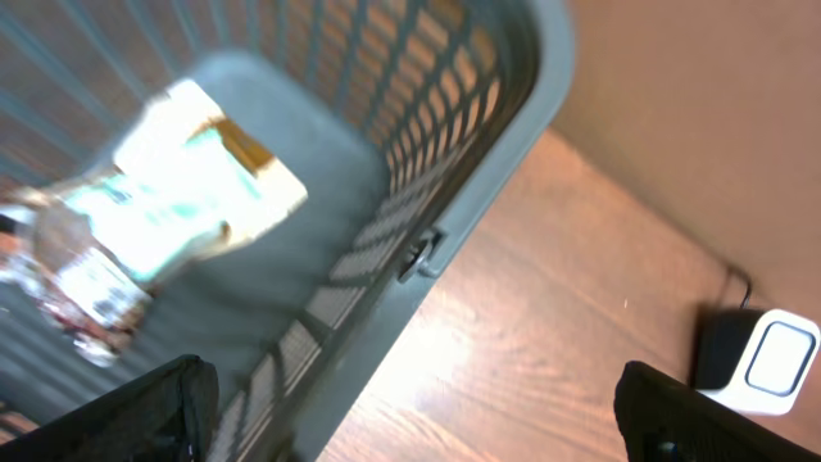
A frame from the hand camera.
width of the white barcode label? A rough figure will do. Reply in plain English.
The white barcode label: about 54 mm.
I want to know how far the white barcode label is from the camera. A rough figure will do. Reply in plain English.
Its depth is about 320 mm.
